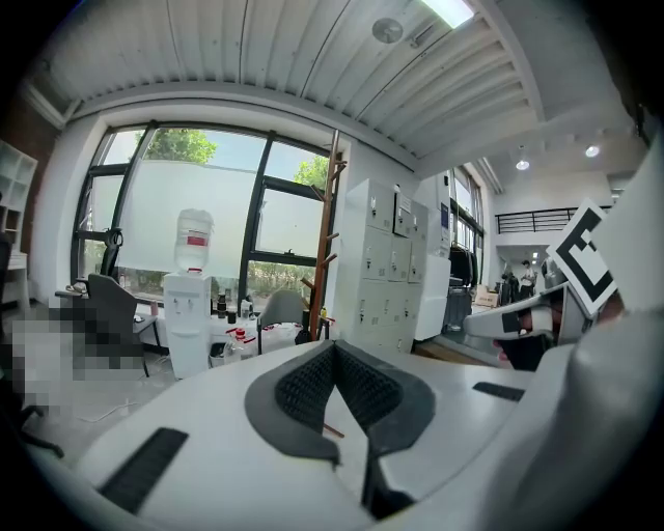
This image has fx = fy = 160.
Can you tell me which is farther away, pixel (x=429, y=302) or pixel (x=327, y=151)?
pixel (x=327, y=151)
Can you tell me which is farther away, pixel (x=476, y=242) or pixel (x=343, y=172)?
pixel (x=476, y=242)
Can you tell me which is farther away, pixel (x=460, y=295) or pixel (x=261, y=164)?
pixel (x=460, y=295)
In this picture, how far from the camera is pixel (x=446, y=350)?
1.47 m
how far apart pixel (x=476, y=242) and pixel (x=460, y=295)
3.50 m
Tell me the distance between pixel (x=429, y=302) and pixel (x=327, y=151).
2.29 m
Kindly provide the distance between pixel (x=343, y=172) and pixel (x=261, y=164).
0.97 m
